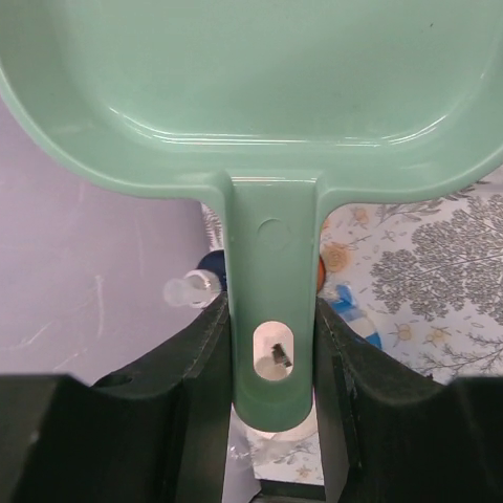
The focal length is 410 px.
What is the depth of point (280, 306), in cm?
11.8
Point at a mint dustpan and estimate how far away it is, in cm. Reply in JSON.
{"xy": [276, 112], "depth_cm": 11.8}
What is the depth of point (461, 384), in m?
0.034
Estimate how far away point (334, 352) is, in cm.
9.2
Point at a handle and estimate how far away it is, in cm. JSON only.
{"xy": [270, 231], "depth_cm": 11.0}
